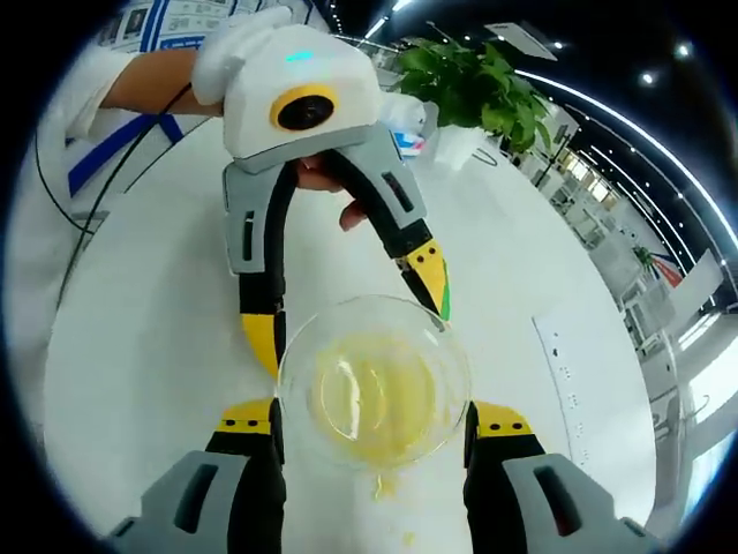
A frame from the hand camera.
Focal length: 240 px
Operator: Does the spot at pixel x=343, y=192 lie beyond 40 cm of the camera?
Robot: No
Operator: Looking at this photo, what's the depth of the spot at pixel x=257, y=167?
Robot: Roughly 10 cm from the viewpoint.
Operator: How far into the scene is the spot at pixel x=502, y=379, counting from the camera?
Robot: About 21 cm.
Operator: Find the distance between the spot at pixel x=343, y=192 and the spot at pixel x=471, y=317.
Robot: About 22 cm apart.
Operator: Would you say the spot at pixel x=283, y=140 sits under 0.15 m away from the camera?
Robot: Yes
